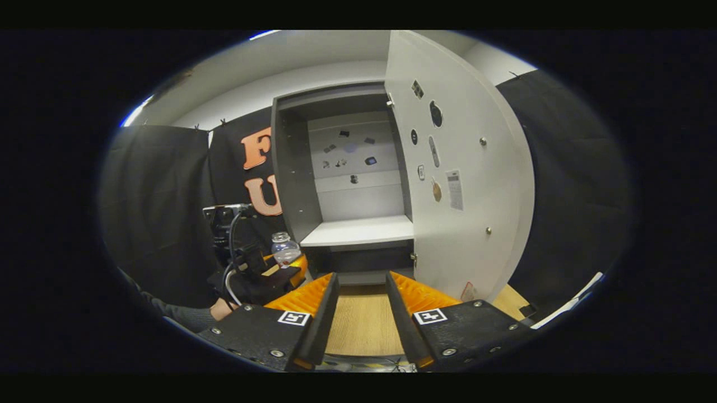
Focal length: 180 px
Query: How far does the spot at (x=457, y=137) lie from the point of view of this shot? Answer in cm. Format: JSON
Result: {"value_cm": 17.6}
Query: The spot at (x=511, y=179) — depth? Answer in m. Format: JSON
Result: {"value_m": 0.103}
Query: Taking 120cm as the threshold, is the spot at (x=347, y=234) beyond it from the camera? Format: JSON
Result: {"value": false}
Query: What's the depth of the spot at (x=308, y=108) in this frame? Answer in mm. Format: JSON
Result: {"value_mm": 579}
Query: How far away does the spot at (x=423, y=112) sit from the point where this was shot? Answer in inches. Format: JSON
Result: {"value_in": 10.0}
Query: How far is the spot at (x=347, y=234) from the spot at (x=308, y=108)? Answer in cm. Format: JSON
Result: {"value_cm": 57.5}
